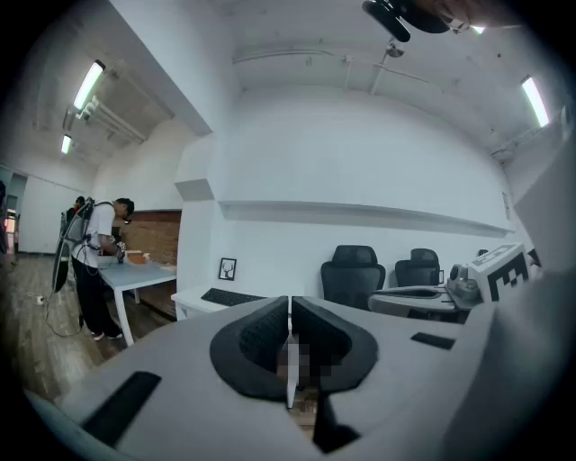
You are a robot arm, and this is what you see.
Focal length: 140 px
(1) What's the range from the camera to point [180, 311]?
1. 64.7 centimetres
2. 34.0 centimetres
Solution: 1
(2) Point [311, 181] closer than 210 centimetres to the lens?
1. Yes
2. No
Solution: 1
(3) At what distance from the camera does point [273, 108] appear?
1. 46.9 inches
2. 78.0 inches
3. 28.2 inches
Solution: 1
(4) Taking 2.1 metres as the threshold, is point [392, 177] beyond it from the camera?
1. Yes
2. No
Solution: 2
